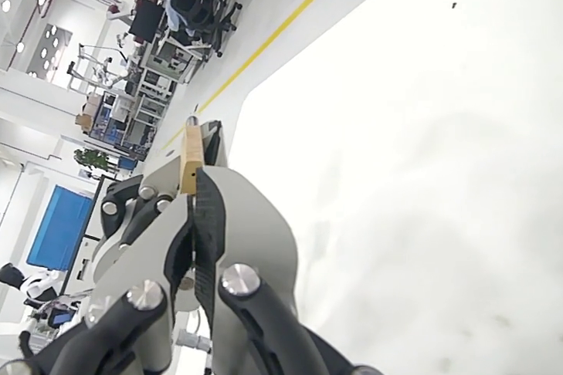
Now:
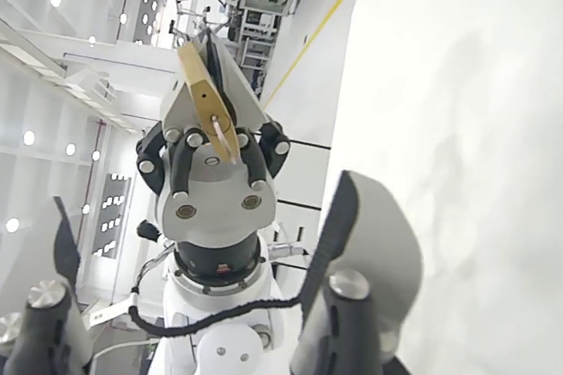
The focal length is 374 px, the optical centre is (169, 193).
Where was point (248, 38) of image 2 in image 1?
[144, 95]
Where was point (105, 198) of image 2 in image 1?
out of view
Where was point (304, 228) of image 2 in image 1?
hidden
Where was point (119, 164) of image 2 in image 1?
out of view
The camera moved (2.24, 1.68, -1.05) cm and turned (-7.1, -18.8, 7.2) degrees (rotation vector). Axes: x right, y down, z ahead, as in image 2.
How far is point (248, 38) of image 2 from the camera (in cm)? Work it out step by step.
In image 1: (144, 95)
Lens distortion: small
Corrected for the turn = (144, 95) rotated by (7.1, 18.8, -7.2) degrees = (254, 36)
Parallax in x = 254 - 248 = 6 px, too small to triangulate
Estimated depth ~ 658.3 cm
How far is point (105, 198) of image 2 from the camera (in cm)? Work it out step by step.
In image 1: out of view, so can't triangulate
Estimated depth ~ 804.6 cm
